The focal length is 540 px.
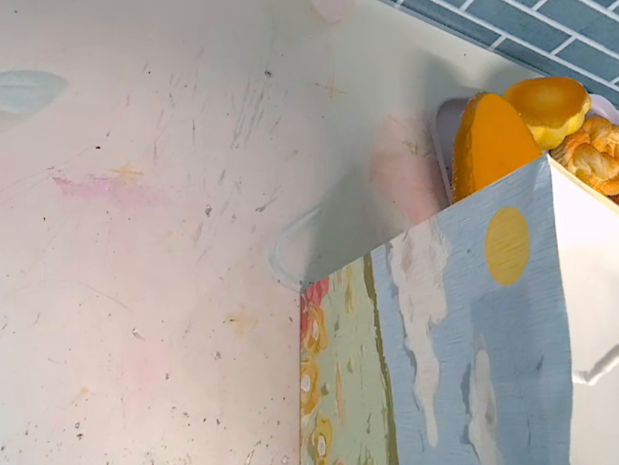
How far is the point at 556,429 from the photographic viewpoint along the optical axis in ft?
0.593

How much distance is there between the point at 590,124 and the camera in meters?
0.542

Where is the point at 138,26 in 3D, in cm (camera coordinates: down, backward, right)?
(-16.2, -46.1, -14.2)

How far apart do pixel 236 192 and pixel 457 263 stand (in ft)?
0.800

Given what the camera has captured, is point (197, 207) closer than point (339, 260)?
Yes

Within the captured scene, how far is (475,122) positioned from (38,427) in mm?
390

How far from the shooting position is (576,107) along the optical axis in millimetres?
514

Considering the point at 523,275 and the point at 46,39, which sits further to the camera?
the point at 46,39

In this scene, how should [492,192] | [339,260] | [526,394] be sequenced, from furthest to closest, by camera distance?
[339,260] → [492,192] → [526,394]

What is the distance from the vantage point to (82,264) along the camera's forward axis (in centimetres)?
39.7

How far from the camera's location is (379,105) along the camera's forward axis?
0.520m

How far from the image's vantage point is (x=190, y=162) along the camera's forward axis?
1.454 ft

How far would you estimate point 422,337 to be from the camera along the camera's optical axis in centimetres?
27.0

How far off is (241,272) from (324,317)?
0.079 m

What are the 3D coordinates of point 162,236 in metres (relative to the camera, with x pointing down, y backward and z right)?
(0.002, -0.421, -0.110)

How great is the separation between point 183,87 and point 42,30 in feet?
0.362

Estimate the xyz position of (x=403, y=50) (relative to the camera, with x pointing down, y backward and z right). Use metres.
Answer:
(-0.174, -0.543, 0.097)

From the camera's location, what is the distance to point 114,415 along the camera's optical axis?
14.93 inches

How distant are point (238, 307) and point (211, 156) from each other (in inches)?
4.61

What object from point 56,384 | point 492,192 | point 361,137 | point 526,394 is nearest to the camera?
point 526,394

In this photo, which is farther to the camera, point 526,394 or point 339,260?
point 339,260

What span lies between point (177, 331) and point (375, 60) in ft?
1.003

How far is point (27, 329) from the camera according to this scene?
14.80 inches
